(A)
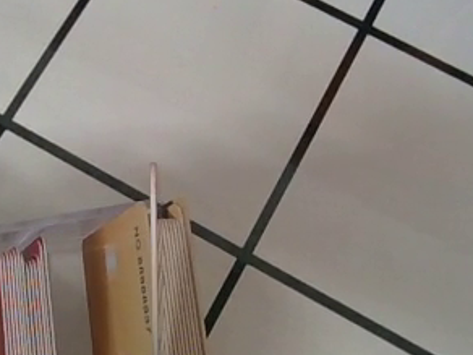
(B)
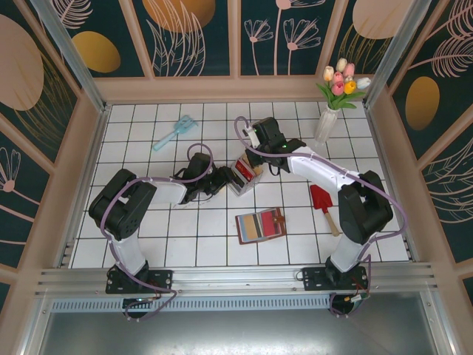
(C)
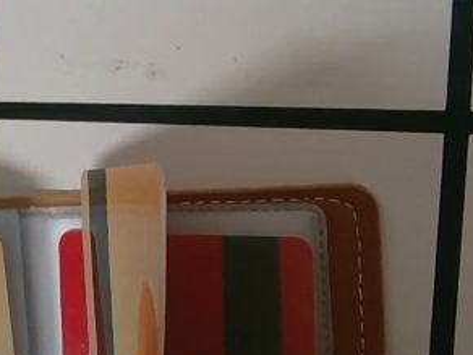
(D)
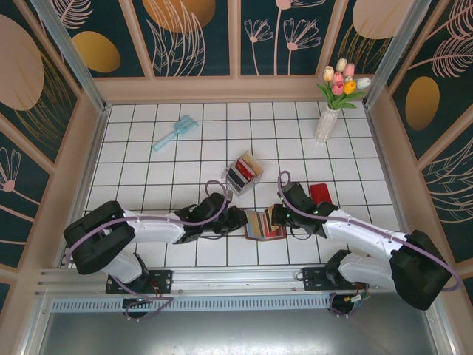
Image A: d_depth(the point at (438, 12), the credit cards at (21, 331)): 11.1 cm.
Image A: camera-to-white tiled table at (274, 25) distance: 24.9 cm.
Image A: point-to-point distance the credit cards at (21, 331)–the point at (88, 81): 11.3 cm.
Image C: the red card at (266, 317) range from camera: 11.8 cm.
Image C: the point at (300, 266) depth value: 11.9 cm.
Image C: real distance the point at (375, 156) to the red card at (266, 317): 3.5 cm.
